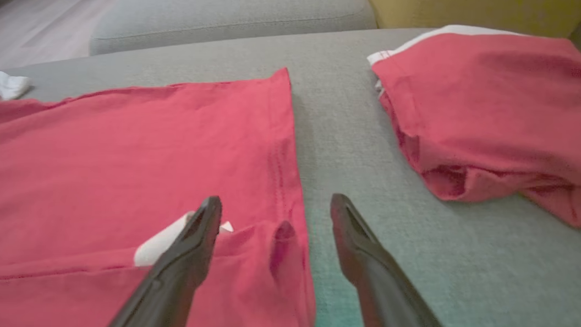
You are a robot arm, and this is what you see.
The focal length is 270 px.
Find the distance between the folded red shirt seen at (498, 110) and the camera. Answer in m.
0.165 m
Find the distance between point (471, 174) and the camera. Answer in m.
0.150 m
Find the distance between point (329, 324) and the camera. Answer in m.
0.121 m
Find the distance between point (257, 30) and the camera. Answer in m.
0.472 m
